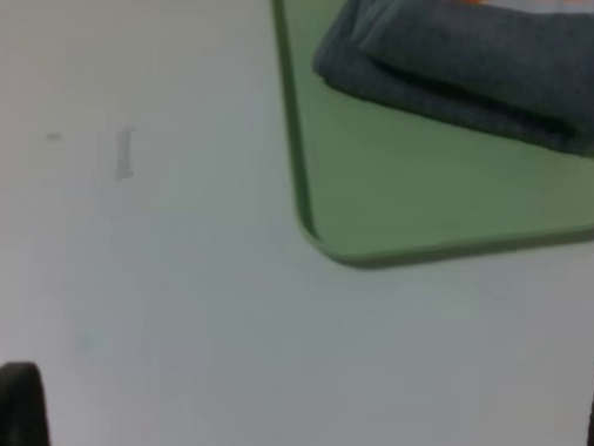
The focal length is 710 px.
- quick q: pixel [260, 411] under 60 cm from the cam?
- yep
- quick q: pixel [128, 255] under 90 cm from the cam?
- yep
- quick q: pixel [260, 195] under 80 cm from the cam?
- yep
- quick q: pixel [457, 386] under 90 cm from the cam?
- yep
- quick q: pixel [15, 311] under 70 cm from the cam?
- yep
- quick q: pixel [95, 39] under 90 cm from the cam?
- yep
